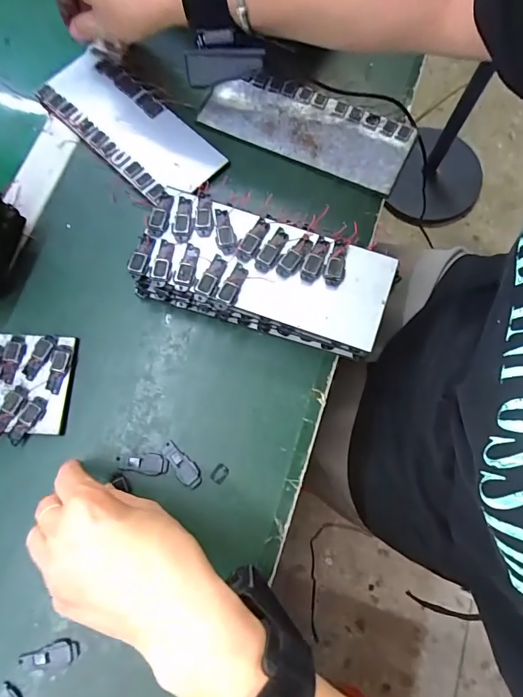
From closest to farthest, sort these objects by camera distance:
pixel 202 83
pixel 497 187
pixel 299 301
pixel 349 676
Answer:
pixel 299 301
pixel 202 83
pixel 349 676
pixel 497 187

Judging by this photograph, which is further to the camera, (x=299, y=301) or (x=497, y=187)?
(x=497, y=187)

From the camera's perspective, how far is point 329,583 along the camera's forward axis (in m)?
0.95

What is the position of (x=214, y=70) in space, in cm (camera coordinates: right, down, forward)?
(-4.2, -24.8, 37.7)

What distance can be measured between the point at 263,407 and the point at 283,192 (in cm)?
18.9

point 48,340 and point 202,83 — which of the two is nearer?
point 48,340

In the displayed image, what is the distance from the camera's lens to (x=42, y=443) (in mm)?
340

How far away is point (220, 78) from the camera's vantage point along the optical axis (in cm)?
38.3

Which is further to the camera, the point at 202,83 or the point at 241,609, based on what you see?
the point at 202,83

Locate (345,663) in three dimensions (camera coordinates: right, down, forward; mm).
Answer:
(180, 672, 907)

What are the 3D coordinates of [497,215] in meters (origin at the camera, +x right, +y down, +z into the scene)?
(0.663, -0.375, 1.187)

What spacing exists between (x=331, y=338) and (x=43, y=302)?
0.25m

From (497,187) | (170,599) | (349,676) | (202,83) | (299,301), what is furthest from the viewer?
(497,187)

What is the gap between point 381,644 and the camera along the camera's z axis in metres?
0.91

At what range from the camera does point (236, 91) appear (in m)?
0.42

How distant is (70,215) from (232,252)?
0.565 feet

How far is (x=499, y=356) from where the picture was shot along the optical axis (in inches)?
10.18

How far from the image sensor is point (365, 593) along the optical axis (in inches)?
37.08

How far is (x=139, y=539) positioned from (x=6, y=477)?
0.16 m

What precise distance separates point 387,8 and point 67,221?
32.9cm

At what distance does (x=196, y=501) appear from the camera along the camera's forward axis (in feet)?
1.07

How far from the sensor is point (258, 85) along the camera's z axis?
16.37 inches

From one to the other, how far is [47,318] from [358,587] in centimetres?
89.7
